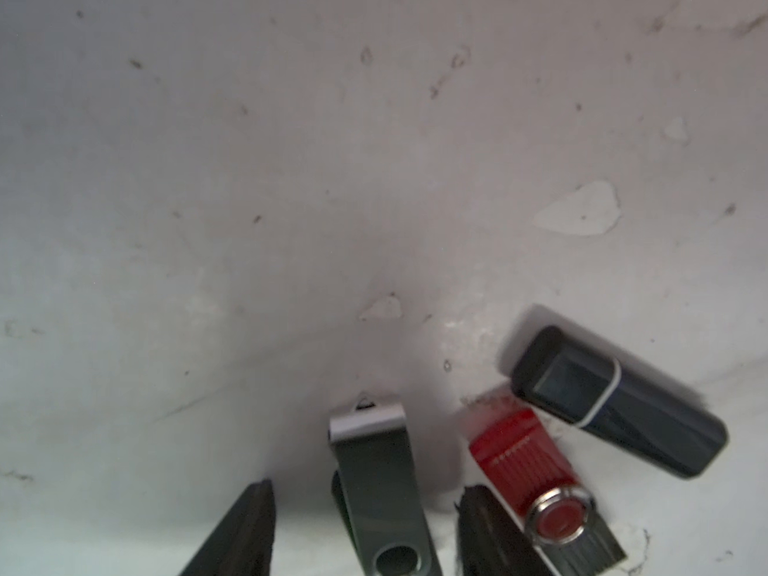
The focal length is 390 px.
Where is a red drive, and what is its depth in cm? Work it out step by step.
Pixel: (516, 453)
Edges: (494, 421), (576, 537)
Span in pixels = √((576 − 494)² + (537 − 421)²) = 142 px
Real span ≈ 3.5 cm
Distance from the camera = focal length × real span ÷ span in pixels = 390 × 3.5 ÷ 142 = 9.6 cm
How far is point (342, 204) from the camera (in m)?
0.078
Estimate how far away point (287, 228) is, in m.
0.078
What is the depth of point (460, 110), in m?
0.074
